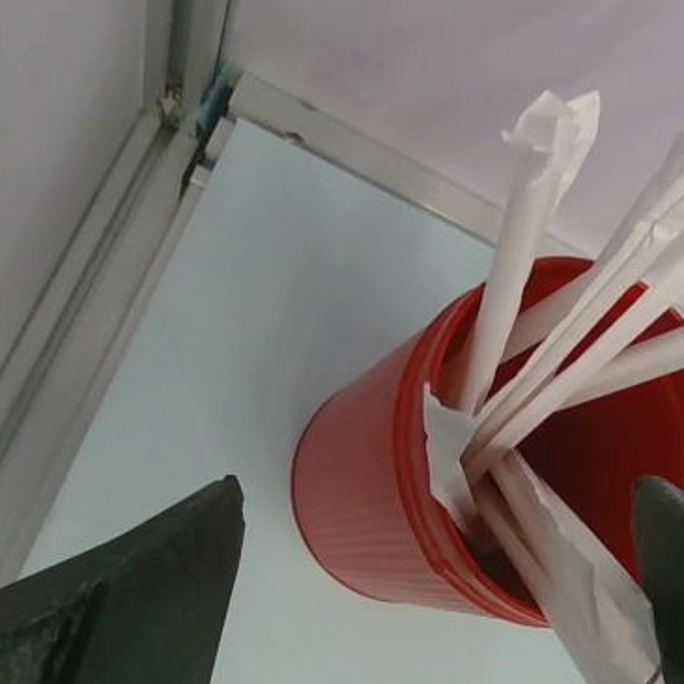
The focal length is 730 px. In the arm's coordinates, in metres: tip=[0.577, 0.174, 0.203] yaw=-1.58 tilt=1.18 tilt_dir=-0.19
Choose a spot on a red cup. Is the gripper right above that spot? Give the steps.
Red cup: at (374, 527)
Going straight down, the gripper lands at: (278, 550)
Offset right in the picture ≈ 0.011 m
Offset up in the picture ≈ 0.001 m
Picture right, in the arm's axes = (cos(yaw), sin(yaw)) = (cos(-1.58), sin(-1.58)) = (-0.009, -1.000)
Picture up, in the arm's axes = (-sin(yaw), cos(yaw)) = (1.000, -0.009)
Move = offset right · picture right + offset up · picture up = 0.011 · (-0.009, -1.000) + 0.001 · (1.000, -0.009) = (0.001, -0.011) m
Target = tip + move = (0.577, 0.174) + (0.001, -0.011) = (0.578, 0.163) m
Length of the move = √(0.001² + (-0.011)²) = 0.011 m
Lined up (within 0.02 m)? 0.011 < 0.02, so yes
